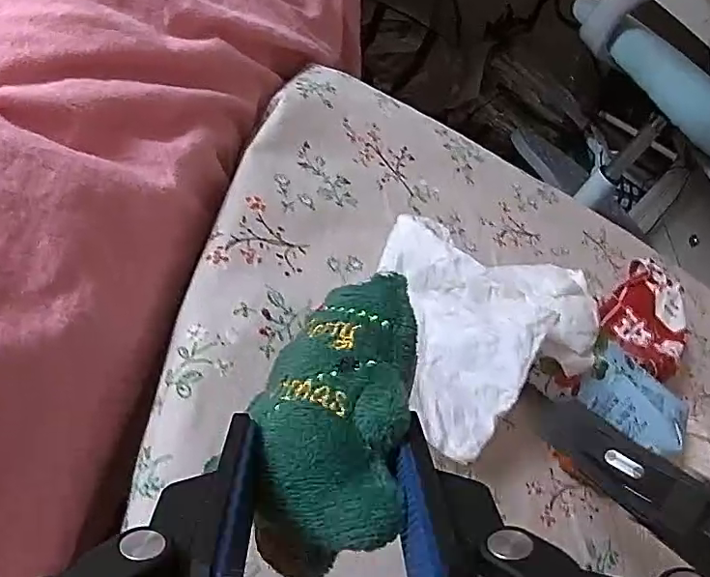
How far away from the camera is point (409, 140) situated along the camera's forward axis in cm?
41.8

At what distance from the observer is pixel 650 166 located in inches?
51.35

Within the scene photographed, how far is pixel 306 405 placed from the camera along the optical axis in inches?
3.90

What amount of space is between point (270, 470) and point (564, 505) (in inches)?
9.66

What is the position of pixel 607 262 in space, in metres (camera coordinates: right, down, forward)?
(0.213, -0.022, 0.471)

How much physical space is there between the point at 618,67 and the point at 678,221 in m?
0.516

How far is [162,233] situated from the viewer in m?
0.260

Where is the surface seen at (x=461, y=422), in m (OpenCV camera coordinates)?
(0.046, 0.058, 0.249)

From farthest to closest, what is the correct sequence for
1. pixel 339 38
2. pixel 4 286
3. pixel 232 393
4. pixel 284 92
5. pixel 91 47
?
1. pixel 339 38
2. pixel 284 92
3. pixel 91 47
4. pixel 232 393
5. pixel 4 286

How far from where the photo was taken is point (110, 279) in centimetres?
23.1

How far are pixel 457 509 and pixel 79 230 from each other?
0.648 ft

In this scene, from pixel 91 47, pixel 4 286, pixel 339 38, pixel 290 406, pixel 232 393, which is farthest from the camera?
pixel 339 38

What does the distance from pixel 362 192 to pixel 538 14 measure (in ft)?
4.033

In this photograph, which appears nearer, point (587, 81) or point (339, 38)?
point (339, 38)

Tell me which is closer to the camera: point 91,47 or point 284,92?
point 91,47

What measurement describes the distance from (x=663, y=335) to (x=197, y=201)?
0.338 metres

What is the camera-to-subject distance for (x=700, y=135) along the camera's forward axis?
2.267 ft

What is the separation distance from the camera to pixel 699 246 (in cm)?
105.5

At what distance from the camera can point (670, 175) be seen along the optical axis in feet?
3.937

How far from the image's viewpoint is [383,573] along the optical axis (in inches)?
8.59

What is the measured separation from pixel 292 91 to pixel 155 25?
10.3 centimetres

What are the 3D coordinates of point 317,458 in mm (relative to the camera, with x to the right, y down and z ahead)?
(-6, 28, 93)

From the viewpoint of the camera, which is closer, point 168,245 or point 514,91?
point 168,245
